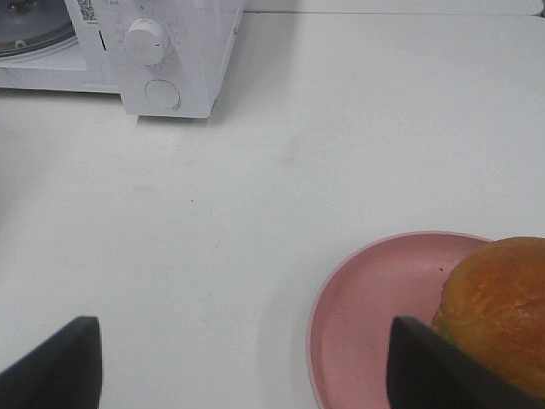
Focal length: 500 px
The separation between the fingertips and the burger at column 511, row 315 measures twenty-one centimetres.
